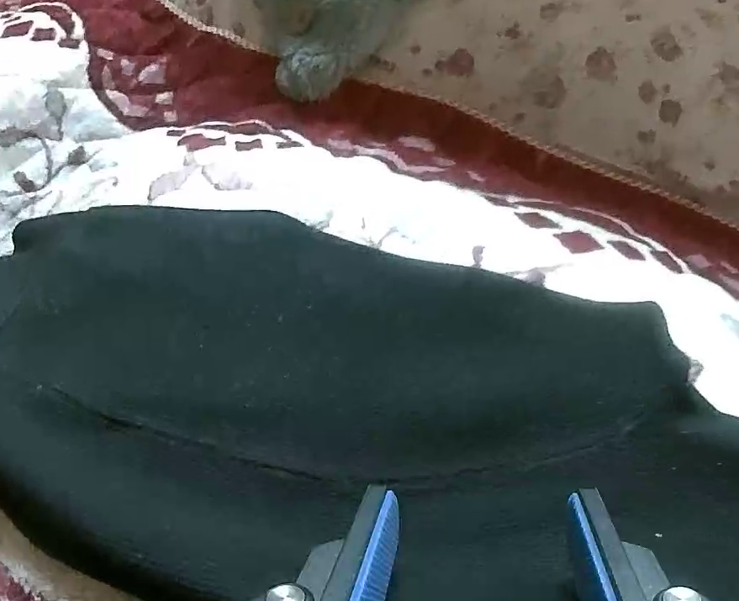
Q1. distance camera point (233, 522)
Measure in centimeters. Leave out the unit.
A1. 12

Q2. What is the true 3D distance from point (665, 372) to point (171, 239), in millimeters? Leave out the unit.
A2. 192

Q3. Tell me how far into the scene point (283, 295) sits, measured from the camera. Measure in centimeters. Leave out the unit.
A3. 18

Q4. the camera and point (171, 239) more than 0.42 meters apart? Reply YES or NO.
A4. NO

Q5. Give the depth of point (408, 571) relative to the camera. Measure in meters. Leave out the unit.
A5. 0.11

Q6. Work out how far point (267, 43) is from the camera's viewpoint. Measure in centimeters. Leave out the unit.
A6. 43

